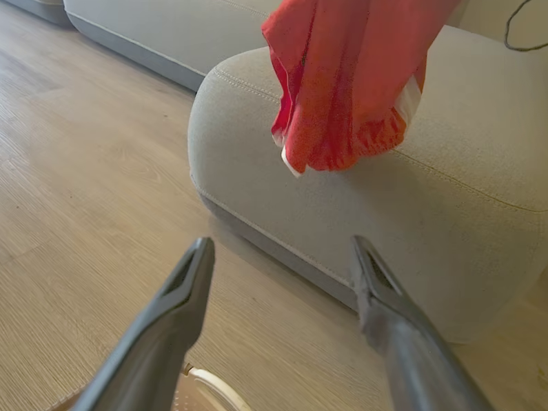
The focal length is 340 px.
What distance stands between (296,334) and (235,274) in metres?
0.164

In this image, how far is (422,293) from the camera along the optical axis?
1.465 ft

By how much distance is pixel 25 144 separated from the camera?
86.9 cm

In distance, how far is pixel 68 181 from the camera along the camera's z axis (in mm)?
792

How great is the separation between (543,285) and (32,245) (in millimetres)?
1104

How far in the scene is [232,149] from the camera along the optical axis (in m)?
0.543

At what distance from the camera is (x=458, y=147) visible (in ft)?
1.330

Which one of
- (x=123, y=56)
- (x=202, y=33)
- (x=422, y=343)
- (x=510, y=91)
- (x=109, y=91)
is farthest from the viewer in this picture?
(x=123, y=56)

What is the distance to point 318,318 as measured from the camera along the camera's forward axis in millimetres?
611

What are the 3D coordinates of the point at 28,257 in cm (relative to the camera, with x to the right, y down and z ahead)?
(-44.2, 9.4, 62.4)

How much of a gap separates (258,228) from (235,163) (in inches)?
4.70

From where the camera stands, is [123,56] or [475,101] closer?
[475,101]

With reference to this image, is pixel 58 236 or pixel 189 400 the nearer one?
pixel 189 400

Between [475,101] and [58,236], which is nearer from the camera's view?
[475,101]

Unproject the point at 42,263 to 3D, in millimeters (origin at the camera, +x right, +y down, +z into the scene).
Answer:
(-414, 104, 619)

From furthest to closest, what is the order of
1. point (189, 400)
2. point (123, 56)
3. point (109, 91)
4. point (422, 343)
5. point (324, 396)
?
point (123, 56) > point (109, 91) > point (324, 396) > point (189, 400) > point (422, 343)

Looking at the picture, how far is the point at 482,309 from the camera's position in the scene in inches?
16.90

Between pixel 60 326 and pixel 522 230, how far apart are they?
659 mm

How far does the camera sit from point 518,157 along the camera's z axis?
1.319ft

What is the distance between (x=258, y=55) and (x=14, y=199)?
0.593m

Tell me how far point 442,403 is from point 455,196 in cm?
37.4

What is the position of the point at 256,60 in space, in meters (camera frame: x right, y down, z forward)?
(-0.029, -0.233, 0.545)

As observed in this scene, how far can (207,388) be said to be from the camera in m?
0.357
